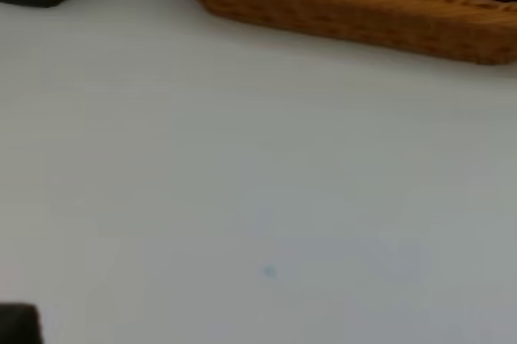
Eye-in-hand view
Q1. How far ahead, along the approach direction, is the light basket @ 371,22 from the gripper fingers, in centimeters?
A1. around 42.1 cm

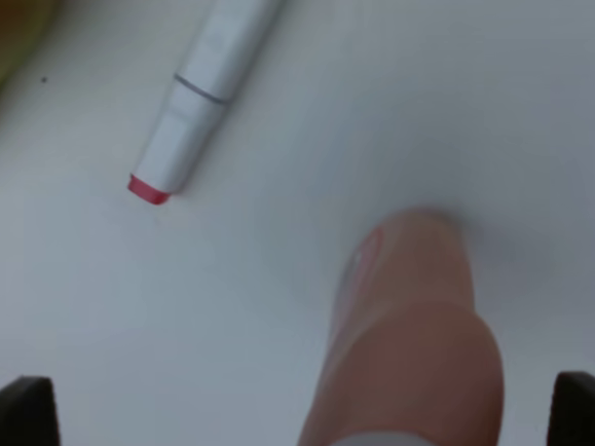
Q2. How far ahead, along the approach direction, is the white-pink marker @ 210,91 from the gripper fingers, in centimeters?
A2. around 8.1 cm

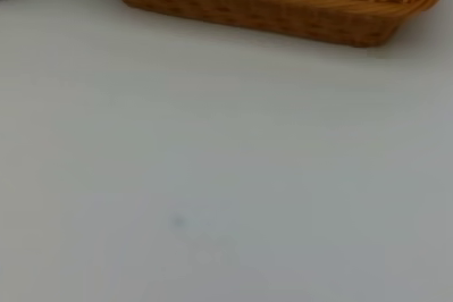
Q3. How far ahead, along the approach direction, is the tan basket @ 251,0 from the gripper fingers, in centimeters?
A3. around 41.4 cm

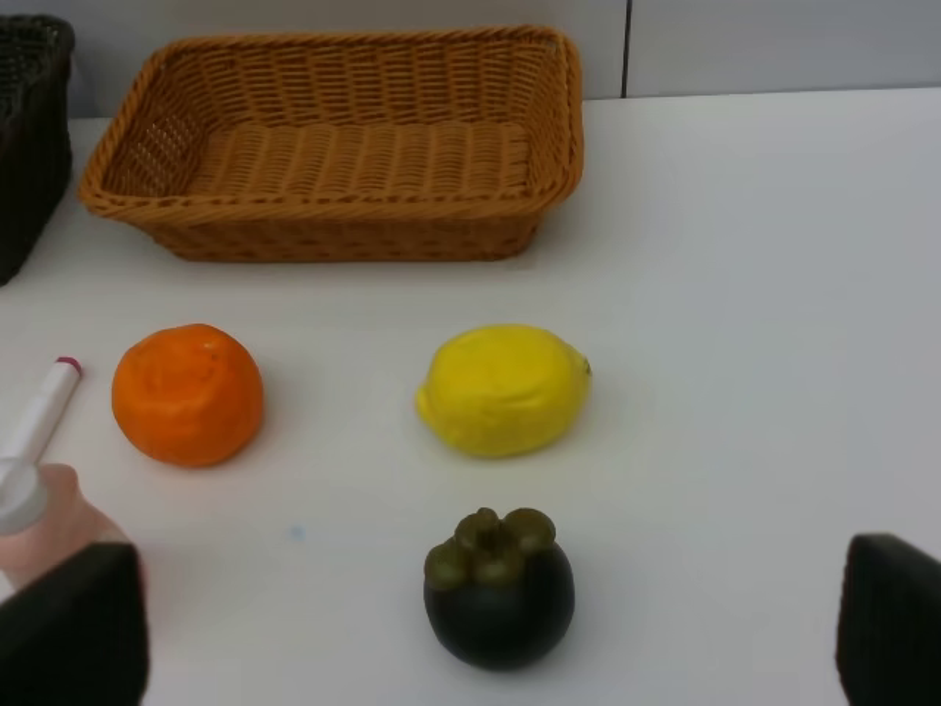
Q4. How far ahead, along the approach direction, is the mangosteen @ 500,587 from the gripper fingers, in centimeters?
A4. around 19.3 cm

